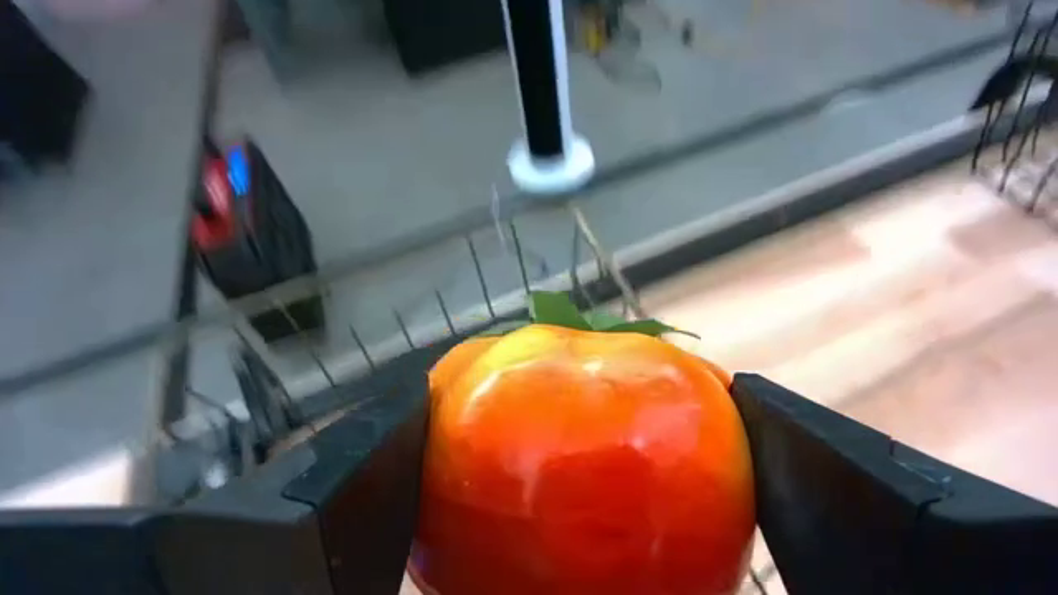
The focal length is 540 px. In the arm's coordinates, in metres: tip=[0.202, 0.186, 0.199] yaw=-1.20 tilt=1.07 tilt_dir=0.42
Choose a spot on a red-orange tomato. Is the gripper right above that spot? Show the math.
Red-orange tomato: pixel (589, 470)
Spot straight below the gripper: (583, 395)
Gap right in the picture ~ 0.000 m
Gap up in the picture ~ -0.022 m
Picture right, in the arm's axes = (cos(yaw), sin(yaw)) = (cos(-1.20), sin(-1.20)) = (0.362, -0.932)
Picture up, in the arm's axes = (-sin(yaw), cos(yaw)) = (0.932, 0.362)
Move = gap right * picture right + gap up * picture up = 0.000 * (0.362, -0.932) + (-0.022) * (0.932, 0.362) = (-0.021, -0.008) m
New position = tip + move = (0.202, 0.186) + (-0.021, -0.008) = (0.181, 0.178) m
Distance to move = sqrt((-0.021)**2 + (-0.008)**2) = 0.022 m
Lined up (within 0.02 m)? 0.022 >= 0.02, so no
